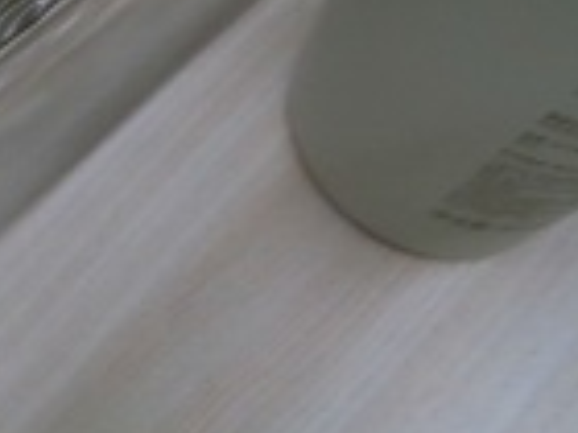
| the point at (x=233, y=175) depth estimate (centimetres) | 23 |
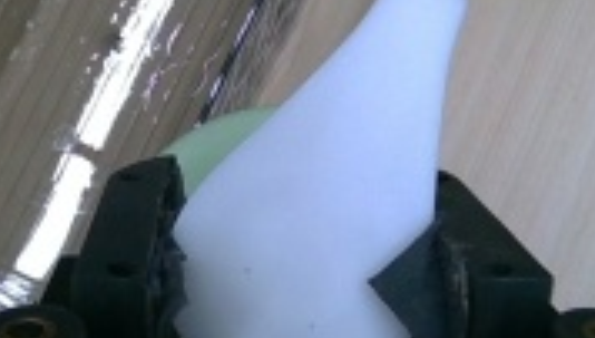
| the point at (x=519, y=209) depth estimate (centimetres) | 34 |
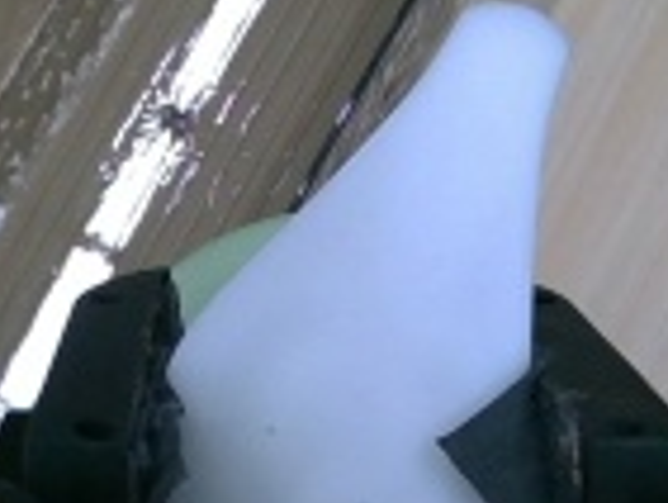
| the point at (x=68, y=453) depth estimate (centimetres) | 7 |
